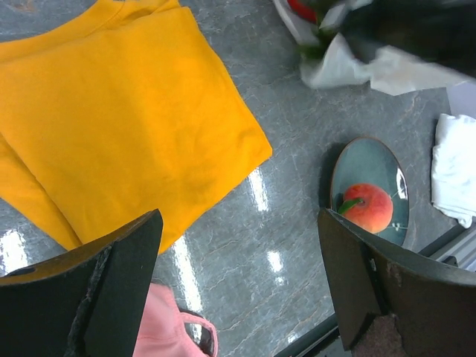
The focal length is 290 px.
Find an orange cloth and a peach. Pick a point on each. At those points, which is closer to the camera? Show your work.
Orange cloth: at (126, 120), depth: about 29.0 cm
Peach: at (367, 206), depth: about 40.7 cm
Depths: 29.0 < 40.7
Closer: orange cloth
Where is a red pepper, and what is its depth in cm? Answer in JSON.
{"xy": [303, 13], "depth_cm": 44.3}
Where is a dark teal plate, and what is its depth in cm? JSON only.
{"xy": [366, 161], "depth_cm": 49.3}
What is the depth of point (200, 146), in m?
0.329
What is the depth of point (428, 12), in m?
0.180
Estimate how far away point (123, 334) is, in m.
0.102
